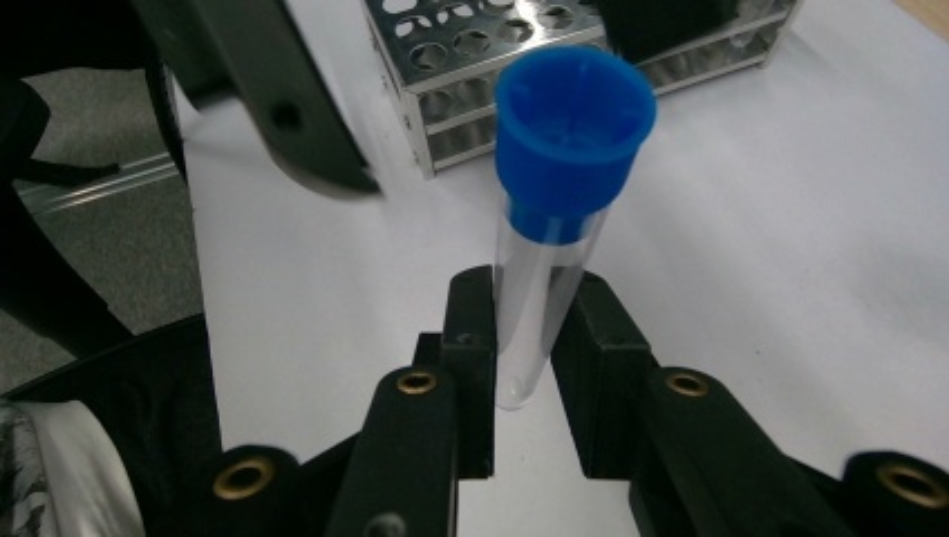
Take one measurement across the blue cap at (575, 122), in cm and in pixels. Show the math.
Real size ≈ 2.1 cm
Edges: (575, 48), (575, 240)
Size in pixels = 240 - 48 = 192 px
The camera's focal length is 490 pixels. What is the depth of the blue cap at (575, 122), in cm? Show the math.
Depth = focal length * real size / size in pixels = 490 * 2.1 / 192 = 5.4 cm
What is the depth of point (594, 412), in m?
0.074
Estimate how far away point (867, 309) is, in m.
0.241
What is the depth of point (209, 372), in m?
0.365
